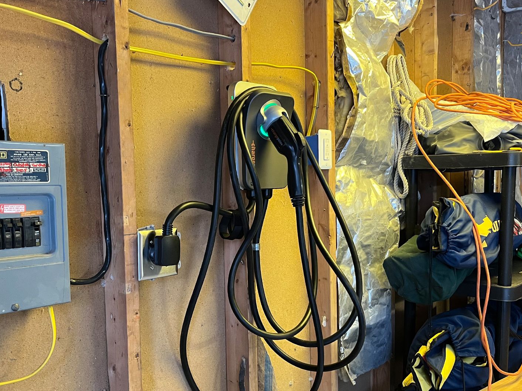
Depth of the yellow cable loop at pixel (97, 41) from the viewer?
3.8 feet
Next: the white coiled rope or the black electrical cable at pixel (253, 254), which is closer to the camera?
The black electrical cable
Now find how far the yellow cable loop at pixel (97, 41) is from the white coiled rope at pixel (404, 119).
3.9 feet
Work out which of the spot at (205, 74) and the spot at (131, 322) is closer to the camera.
The spot at (131, 322)
